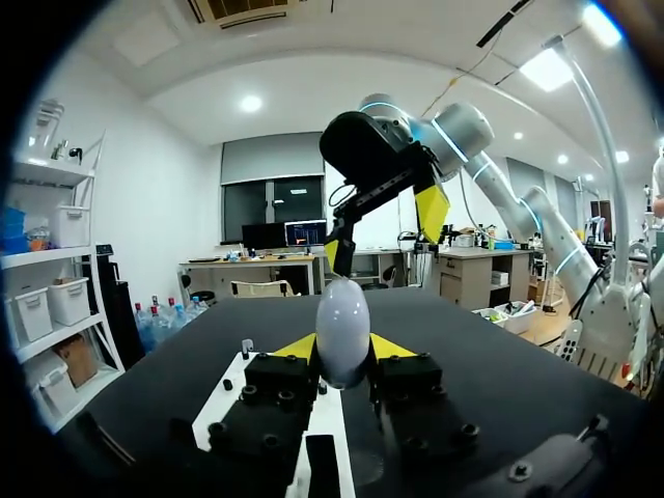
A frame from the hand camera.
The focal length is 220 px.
Question: Tell me whether the closed case located at 342,330 is closer to the camera than point 410,164.
Answer: yep

Question: In three-dimensional space, how far apart are point 516,257 and point 296,316?
Answer: roughly 211 centimetres

Question: What is the distance between the camera and point 462,93?
Answer: roughly 164 centimetres

Question: point 296,316 vs point 516,257, which is further away
Answer: point 516,257

Question: What's the spatial distance between the closed case located at 342,330 and point 209,213?
Answer: roughly 348 centimetres

Question: Can you tell how far point 296,201 is from the camera?
Answer: roughly 306 centimetres

Question: Point 399,213 is how far from the camera?
Answer: roughly 295 centimetres

Question: If I drew a straight line from point 296,201 to point 410,164, how long would it be?
Answer: roughly 303 centimetres

